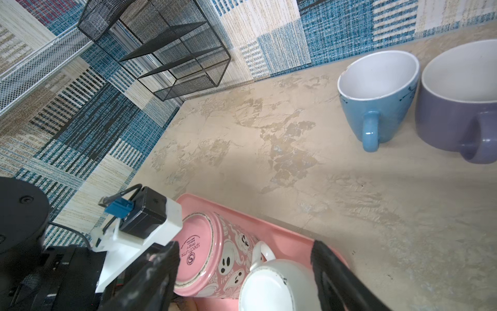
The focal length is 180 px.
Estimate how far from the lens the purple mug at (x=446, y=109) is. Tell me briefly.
Roughly 18.3 centimeters from the viewpoint.

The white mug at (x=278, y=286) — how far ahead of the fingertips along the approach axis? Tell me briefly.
Still 2.3 centimeters.

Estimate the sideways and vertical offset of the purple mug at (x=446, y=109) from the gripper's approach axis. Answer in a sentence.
The gripper should go 21.3 centimeters right and 4.4 centimeters up.

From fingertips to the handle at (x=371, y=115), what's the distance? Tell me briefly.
21.0 centimeters in a straight line.

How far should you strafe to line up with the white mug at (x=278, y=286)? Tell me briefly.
2.9 centimeters right, more or less.

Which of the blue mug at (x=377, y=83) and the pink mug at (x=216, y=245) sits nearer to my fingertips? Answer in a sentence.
That would be the pink mug.

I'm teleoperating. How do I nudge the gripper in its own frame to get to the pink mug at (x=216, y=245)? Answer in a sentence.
The TCP reaches the pink mug at (x=216, y=245) after a tool-frame translation of 3.0 centimeters left, 8.1 centimeters down and 6.6 centimeters forward.

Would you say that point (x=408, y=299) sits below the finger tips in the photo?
Yes.

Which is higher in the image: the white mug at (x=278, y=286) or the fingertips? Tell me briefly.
The fingertips are higher in the image.

